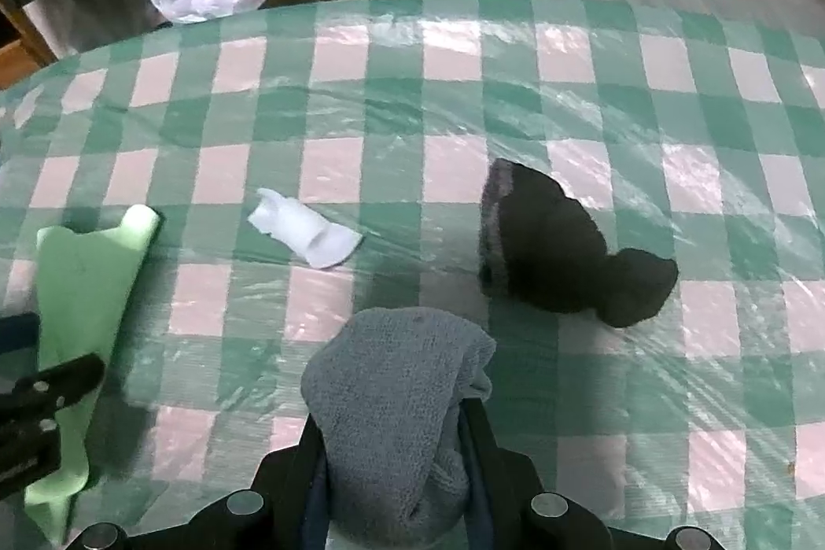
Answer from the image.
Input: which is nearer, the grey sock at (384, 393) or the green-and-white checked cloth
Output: The grey sock
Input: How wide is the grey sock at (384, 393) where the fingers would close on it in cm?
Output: Around 3.2 cm
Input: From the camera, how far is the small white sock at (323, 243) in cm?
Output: Around 21.2 cm
